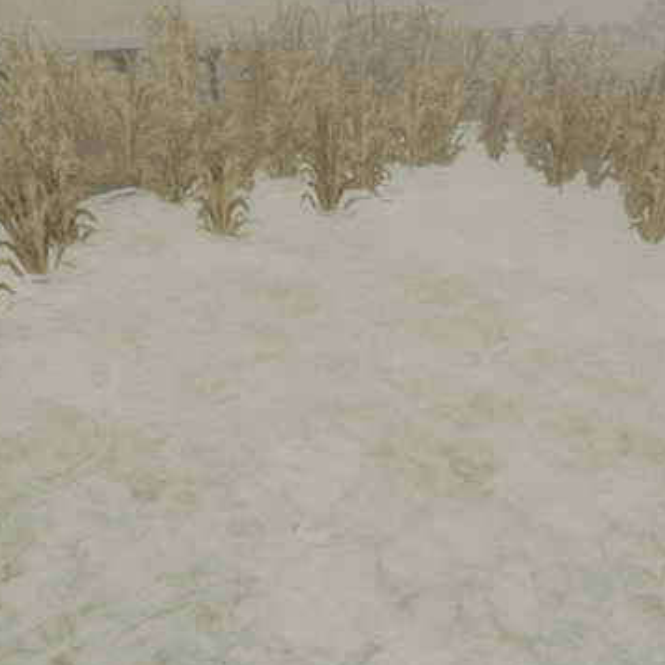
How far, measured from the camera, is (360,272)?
857 cm

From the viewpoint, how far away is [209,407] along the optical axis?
5777mm

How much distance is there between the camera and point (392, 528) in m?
4.47

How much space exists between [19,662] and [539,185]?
10.8 metres

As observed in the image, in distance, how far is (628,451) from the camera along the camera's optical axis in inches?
209

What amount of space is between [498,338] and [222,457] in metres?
3.67

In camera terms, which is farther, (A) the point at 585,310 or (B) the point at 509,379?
(A) the point at 585,310

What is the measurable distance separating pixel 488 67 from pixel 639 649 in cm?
1271

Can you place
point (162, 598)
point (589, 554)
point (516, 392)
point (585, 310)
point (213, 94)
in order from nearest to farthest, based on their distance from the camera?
1. point (162, 598)
2. point (589, 554)
3. point (516, 392)
4. point (585, 310)
5. point (213, 94)

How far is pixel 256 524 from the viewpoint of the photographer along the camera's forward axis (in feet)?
14.7

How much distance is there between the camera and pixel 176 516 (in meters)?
4.53

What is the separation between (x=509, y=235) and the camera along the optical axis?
956 centimetres

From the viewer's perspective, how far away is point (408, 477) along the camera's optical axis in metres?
4.97

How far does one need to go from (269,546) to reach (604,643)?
8.04 ft

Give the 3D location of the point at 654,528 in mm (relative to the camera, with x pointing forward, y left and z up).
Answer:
(4507, -2644, -1597)

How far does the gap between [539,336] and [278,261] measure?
3771 mm

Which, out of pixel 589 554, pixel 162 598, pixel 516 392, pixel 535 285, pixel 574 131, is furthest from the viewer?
pixel 574 131

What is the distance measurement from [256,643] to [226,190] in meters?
5.70

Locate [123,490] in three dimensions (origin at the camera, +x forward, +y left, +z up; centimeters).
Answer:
(477, 167, -130)

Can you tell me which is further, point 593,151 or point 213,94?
point 213,94

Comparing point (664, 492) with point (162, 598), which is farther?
point (664, 492)

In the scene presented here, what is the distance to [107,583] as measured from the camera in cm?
398
